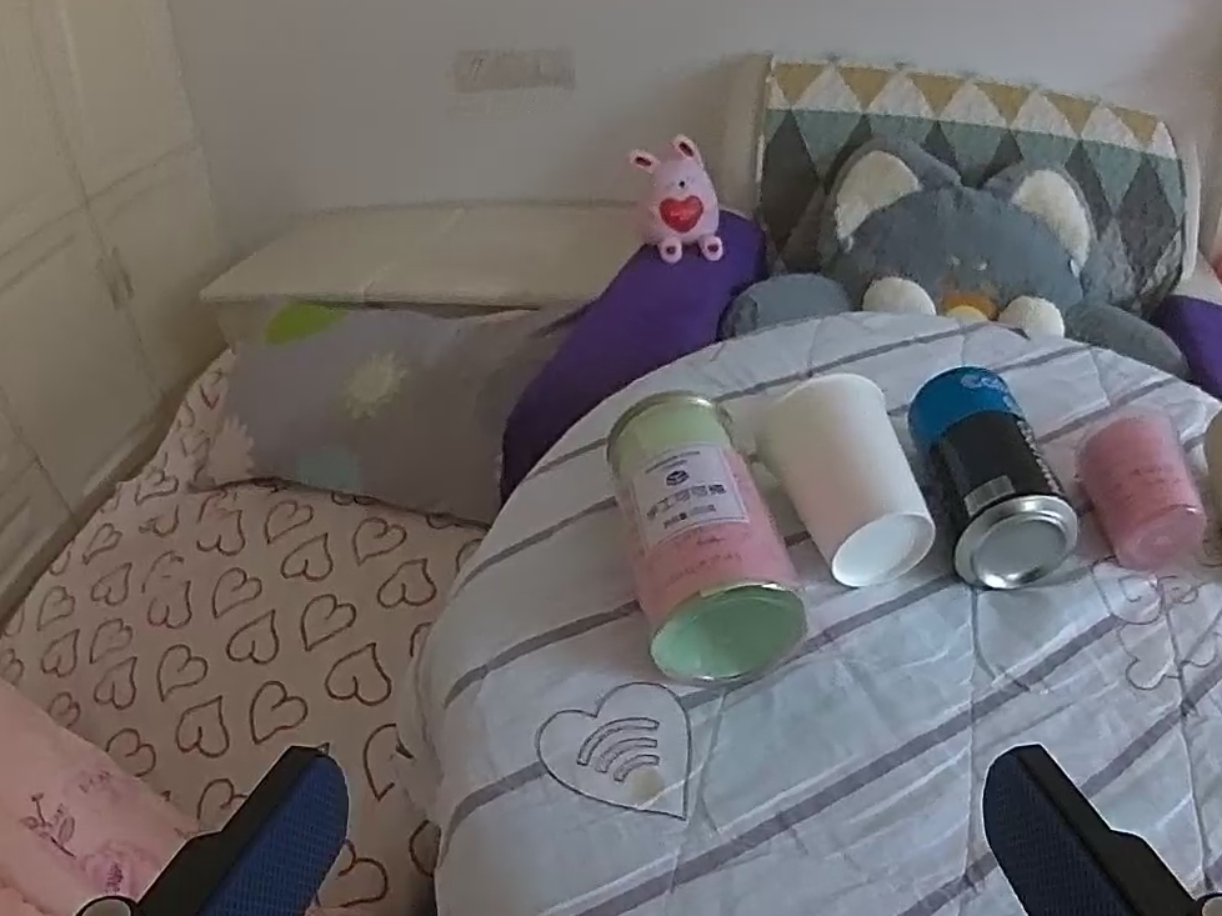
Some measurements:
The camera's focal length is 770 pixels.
(1) Pushed sideways the long way to the frame's border, which border does the grey cat plush hit, right or left?
[A] right [B] left
Solution: [B]
(2) Starting at the white paper cup at (834, 450) and applying the offset to the pink cup at (1131, 467) twice, on which side of the pink cup at (1131, 467) do you land, left or right?
[A] right [B] left
Solution: [A]
(3) Would the horizontal pixel coordinate of the centre be smaller than that of the white paper cup at (834, 450)?
[A] yes [B] no
Solution: [A]
(4) To centre the grey cat plush in the photo, should the grey cat plush be slid right or left, as seen from the camera?
[A] left [B] right
Solution: [A]
